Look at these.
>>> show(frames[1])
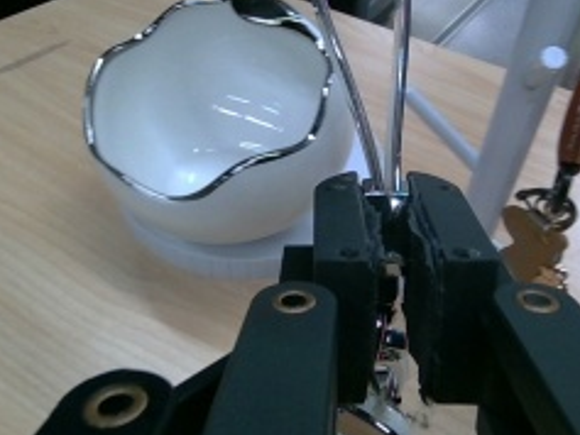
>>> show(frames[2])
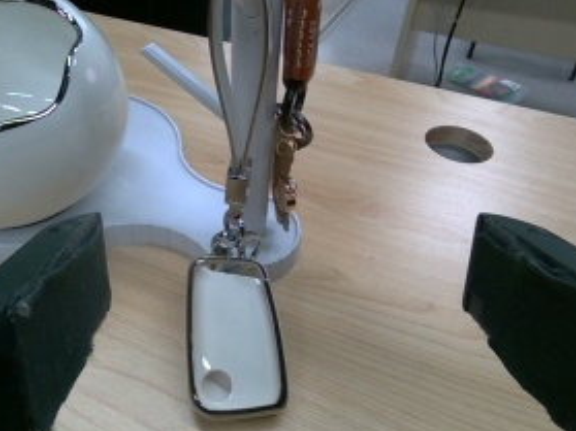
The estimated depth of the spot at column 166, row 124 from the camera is 316 mm.
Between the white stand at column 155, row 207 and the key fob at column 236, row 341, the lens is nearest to the key fob.
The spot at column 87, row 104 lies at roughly 195 mm from the camera.
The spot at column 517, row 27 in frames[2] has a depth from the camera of 1265 mm.
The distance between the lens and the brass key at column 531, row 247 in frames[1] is 226 mm.
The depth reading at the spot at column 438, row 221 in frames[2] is 284 mm.
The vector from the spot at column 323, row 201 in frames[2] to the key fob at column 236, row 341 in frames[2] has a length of 127 mm.
